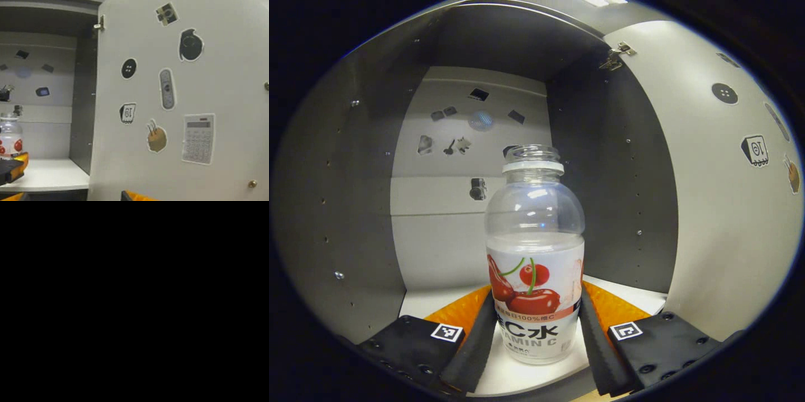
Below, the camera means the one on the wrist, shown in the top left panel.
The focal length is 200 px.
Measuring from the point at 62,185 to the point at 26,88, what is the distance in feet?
0.537

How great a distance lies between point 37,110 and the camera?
24.7 centimetres

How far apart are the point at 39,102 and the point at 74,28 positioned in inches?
5.04

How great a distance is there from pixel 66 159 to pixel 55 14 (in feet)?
0.719

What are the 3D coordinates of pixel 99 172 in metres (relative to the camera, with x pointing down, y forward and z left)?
(0.070, 0.157, 0.028)

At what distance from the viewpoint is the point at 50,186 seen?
0.487 feet

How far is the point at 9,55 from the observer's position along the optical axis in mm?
231

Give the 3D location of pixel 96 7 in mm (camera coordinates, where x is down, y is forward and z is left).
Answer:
(-122, 199, 32)

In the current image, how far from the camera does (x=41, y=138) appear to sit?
0.247m

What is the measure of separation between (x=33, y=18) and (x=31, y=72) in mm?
93

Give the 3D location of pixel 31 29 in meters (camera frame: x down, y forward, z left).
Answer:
(-0.122, 0.236, 0.132)

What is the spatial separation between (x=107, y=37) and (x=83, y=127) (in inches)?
4.96

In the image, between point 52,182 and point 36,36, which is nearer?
point 52,182

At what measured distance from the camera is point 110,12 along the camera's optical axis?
0.545 ft

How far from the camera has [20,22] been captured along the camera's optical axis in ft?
0.658

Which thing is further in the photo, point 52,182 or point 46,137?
point 46,137

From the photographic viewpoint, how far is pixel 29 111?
0.241 m

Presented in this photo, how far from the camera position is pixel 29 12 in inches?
6.93

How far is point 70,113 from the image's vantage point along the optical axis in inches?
10.70

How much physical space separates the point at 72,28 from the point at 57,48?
47 mm
